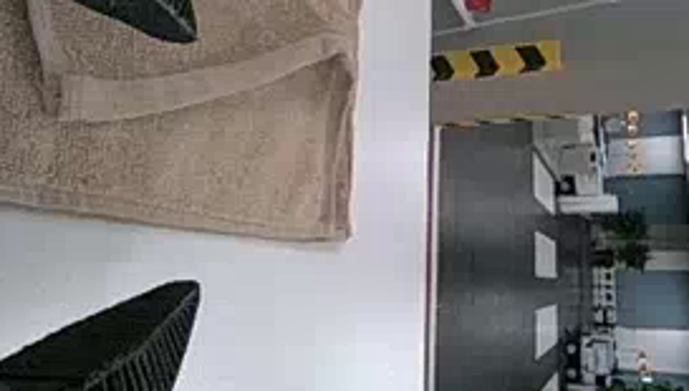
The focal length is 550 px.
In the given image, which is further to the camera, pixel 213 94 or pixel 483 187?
pixel 483 187

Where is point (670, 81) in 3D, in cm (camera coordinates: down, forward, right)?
(-47.5, 213.7, 137.1)

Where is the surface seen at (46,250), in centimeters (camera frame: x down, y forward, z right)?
(2.1, 23.0, -11.6)

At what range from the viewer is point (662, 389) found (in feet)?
26.703

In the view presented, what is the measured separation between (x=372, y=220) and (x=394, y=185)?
0.190ft

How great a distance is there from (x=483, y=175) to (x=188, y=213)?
4.132 m

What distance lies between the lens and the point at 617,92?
7.508 ft

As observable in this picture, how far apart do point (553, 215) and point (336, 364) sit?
8.216 meters

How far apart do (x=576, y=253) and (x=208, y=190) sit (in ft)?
37.207

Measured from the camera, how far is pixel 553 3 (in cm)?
201.8

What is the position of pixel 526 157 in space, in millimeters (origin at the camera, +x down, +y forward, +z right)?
(-430, 6063, 2080)

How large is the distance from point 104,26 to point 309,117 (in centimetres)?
15.6

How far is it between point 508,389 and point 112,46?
200.51 inches

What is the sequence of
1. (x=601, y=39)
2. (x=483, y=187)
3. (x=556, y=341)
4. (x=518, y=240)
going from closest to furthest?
(x=601, y=39), (x=483, y=187), (x=518, y=240), (x=556, y=341)

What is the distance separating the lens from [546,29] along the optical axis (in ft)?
6.648

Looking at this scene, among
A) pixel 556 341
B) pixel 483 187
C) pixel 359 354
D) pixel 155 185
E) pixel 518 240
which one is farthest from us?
pixel 556 341

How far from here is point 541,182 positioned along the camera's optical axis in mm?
6921

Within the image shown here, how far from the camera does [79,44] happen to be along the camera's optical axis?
0.757 feet

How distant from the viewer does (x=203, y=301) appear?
299 mm

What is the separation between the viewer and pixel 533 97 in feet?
7.985

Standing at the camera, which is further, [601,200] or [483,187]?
[601,200]

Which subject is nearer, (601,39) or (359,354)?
(359,354)

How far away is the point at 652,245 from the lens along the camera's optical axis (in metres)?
13.130
